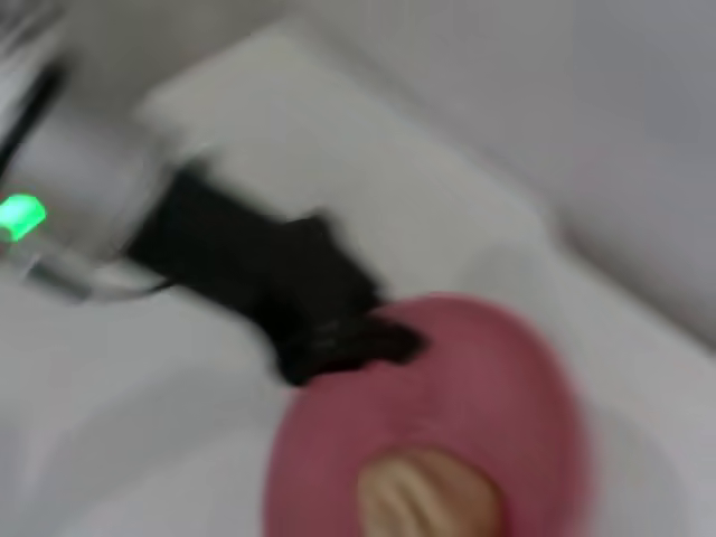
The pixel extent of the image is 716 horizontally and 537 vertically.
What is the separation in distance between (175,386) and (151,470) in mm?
61

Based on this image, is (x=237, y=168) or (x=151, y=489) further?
(x=237, y=168)

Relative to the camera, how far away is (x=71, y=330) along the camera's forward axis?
1.734ft

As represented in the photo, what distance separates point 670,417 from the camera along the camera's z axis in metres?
0.414

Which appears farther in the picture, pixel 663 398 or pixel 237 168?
pixel 237 168

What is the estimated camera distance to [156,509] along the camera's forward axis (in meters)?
0.429

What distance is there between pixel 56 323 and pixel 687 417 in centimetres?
45.5

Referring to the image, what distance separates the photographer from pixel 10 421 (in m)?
0.488

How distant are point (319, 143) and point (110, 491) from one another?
328mm

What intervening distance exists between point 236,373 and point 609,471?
0.827ft

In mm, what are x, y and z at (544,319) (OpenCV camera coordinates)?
(123, 34, 466)

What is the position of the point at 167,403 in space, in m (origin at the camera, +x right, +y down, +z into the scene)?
(-0.138, 0.093, 0.475)

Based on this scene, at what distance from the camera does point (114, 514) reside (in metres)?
0.433

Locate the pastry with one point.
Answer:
(432, 498)

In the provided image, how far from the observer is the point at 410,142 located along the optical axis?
22.93 inches

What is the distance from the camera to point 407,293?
498 mm

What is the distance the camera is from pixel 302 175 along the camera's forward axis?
58.7 centimetres
